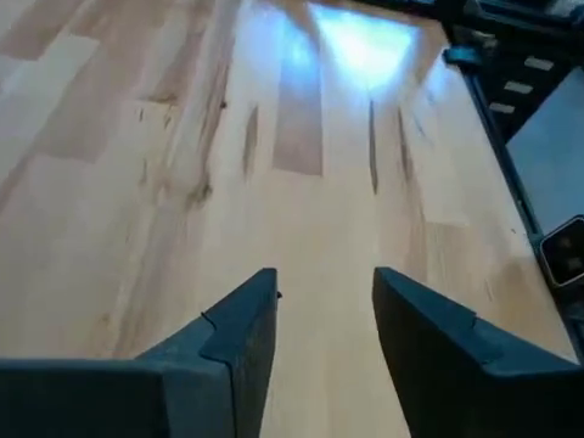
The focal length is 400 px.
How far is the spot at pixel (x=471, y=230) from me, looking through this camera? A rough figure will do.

The spot at pixel (x=471, y=230) sits about 33 cm away.

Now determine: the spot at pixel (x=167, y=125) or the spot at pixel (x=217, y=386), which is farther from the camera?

The spot at pixel (x=167, y=125) is more distant.

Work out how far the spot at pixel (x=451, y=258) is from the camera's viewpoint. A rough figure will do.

The depth is 31 cm.

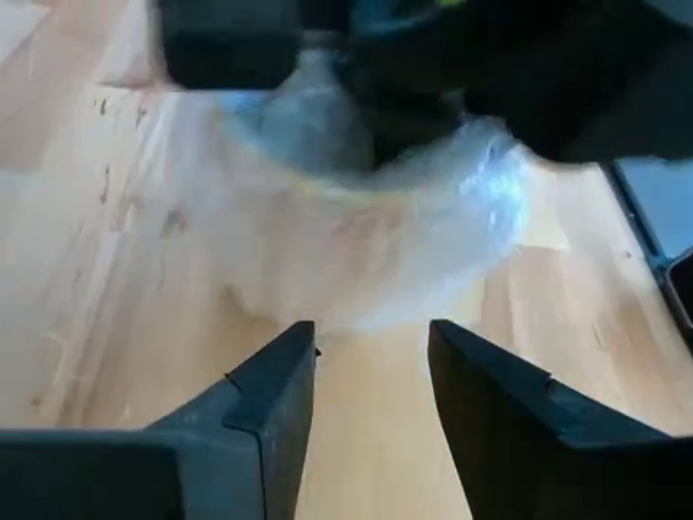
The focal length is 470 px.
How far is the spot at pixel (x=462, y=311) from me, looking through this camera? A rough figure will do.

The spot at pixel (x=462, y=311) sits about 24 cm away.

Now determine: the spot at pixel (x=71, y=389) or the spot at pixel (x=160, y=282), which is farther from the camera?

The spot at pixel (x=160, y=282) is more distant.

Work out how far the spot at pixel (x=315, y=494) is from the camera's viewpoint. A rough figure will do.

The depth is 18 cm.

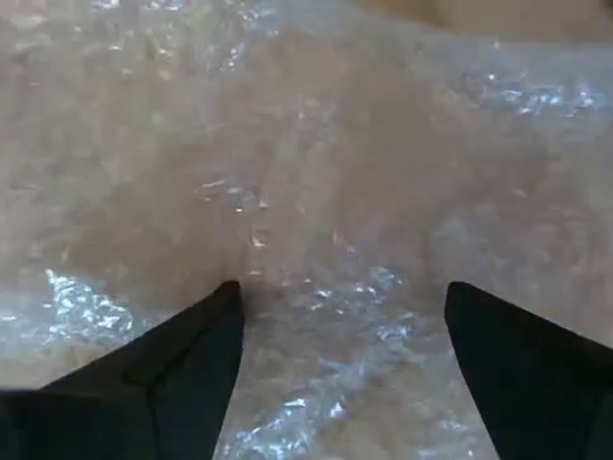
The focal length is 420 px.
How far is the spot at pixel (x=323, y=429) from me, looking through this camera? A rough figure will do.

The spot at pixel (x=323, y=429) sits about 11 cm away.

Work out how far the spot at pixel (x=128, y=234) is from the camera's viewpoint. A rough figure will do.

The depth is 11 cm.

